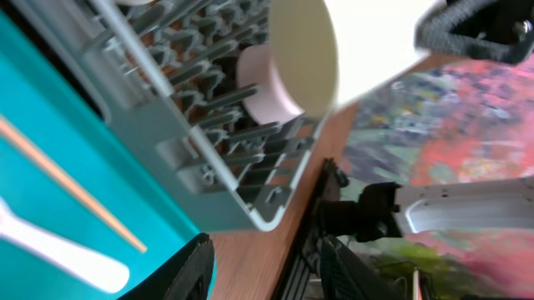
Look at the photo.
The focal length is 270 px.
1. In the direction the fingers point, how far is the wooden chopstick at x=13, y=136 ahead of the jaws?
about 109mm
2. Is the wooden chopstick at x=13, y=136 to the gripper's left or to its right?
left
